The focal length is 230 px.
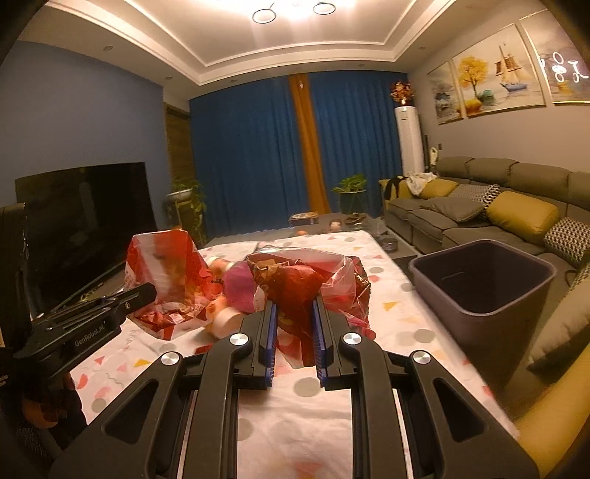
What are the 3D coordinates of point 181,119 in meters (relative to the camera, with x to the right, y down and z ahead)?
(-1.729, -1.878, 2.867)

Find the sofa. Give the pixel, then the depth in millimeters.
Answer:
(468, 237), 1160 millimeters

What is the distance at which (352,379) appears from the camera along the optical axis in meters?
0.064

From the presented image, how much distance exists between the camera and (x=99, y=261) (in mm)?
1233

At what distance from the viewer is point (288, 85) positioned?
288.4cm

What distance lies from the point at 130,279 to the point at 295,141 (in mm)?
3324

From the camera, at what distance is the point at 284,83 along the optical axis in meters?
2.875

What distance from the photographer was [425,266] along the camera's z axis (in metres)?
0.395

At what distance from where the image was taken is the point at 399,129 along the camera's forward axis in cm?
283.4

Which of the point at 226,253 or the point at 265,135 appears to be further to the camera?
the point at 265,135

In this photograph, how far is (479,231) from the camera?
47.03 inches

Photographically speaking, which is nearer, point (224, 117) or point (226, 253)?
point (226, 253)

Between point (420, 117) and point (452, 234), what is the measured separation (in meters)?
2.539

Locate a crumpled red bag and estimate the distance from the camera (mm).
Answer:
[298, 283], 105 mm

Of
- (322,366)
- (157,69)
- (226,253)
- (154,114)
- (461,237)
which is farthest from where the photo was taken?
(154,114)

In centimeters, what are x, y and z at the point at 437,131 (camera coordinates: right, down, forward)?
(200.4, -152.5, 244.8)

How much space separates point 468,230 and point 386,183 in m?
1.553

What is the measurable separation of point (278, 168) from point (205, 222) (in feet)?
4.620

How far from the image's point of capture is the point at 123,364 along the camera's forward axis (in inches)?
10.22
